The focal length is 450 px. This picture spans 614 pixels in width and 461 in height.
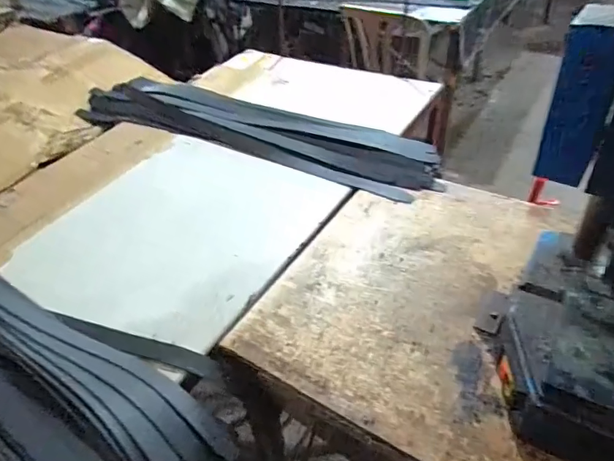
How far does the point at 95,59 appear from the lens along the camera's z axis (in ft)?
5.185

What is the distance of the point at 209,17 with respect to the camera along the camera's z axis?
95.30 inches

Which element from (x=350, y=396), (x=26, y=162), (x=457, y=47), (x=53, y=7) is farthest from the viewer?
(x=53, y=7)

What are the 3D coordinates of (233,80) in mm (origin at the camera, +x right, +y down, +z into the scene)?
(-245, -496, 1505)

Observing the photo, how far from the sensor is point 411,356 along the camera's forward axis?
693mm

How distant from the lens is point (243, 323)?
75.5 centimetres

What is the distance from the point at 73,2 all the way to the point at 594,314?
266.6 centimetres

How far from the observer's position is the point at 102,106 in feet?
4.824

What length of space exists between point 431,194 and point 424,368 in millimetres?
429

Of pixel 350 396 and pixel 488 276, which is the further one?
pixel 488 276

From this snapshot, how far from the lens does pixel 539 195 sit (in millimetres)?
976

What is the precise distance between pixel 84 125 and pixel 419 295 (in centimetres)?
110.9

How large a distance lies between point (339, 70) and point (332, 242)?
2.766ft

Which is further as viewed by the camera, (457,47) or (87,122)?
(457,47)

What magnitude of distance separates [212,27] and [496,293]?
2.242 meters

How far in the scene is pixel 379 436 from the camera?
604mm

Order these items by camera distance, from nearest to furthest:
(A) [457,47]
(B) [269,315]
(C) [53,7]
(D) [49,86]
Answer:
(B) [269,315] < (D) [49,86] < (A) [457,47] < (C) [53,7]

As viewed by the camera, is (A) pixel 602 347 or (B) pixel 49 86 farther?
(B) pixel 49 86

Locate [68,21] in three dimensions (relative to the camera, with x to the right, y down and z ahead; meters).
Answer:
(-1.263, -1.104, 2.402)

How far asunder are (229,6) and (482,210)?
204.2 centimetres

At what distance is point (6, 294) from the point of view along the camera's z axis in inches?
34.92

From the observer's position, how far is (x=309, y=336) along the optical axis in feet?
2.415

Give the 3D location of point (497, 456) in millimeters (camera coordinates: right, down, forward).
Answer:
(241, 287, 576)
